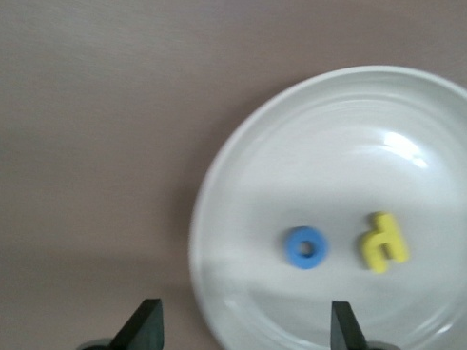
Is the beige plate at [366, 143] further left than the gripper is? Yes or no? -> no
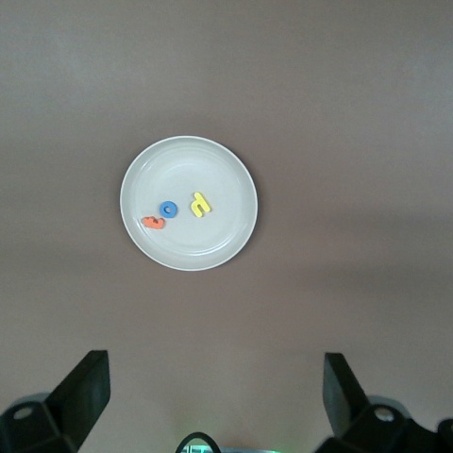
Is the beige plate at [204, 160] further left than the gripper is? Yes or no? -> yes
